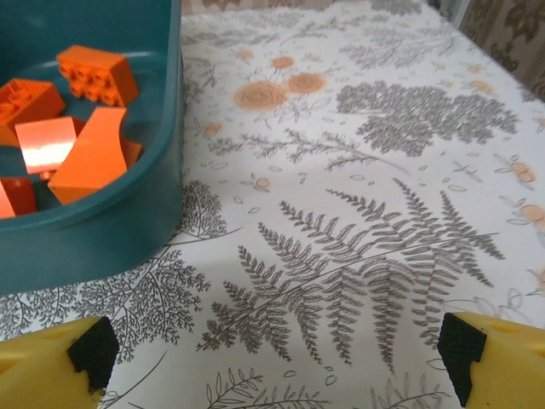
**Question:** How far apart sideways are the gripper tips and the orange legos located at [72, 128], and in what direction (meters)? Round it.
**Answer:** It comes to 0.12 m to the left.

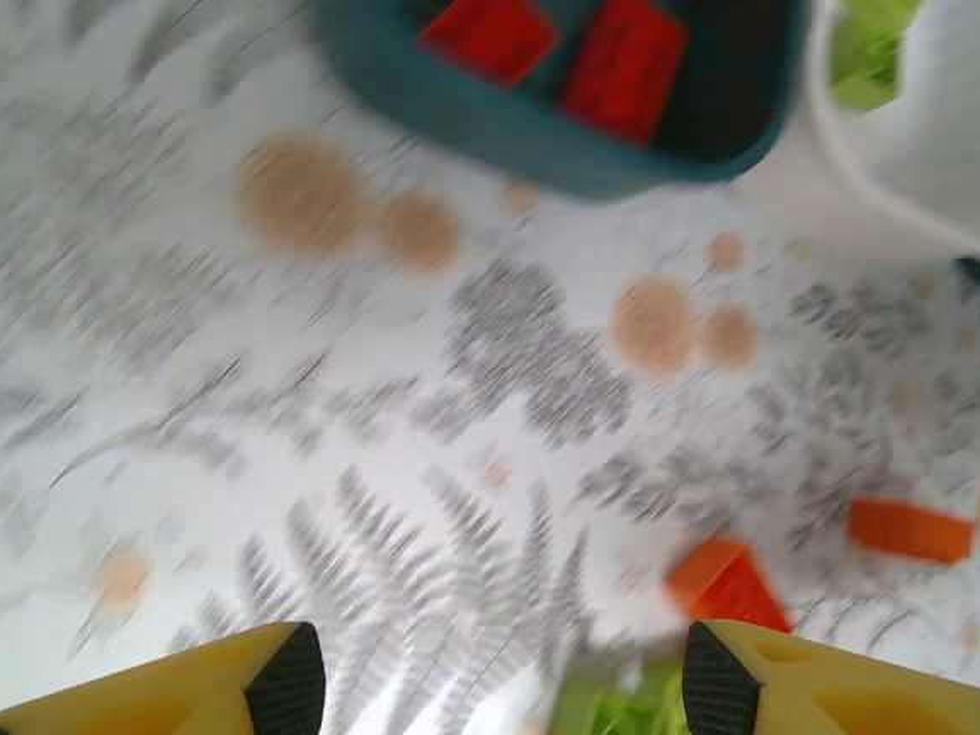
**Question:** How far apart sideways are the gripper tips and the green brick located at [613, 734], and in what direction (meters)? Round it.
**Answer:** It comes to 0.04 m to the right.

